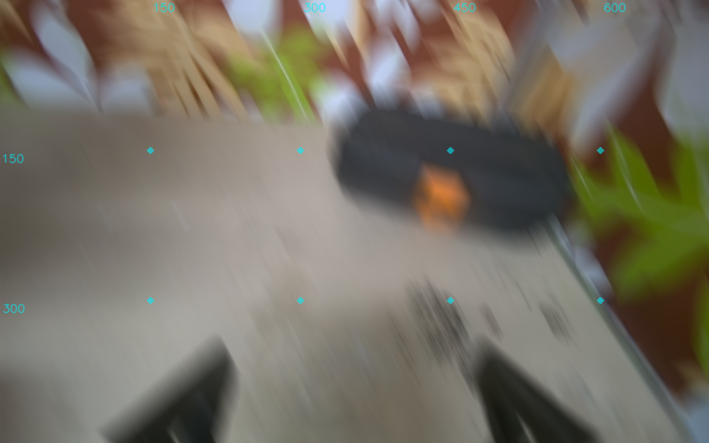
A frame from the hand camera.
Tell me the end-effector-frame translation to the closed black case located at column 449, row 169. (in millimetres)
91 mm right / 23 mm up / 173 mm forward

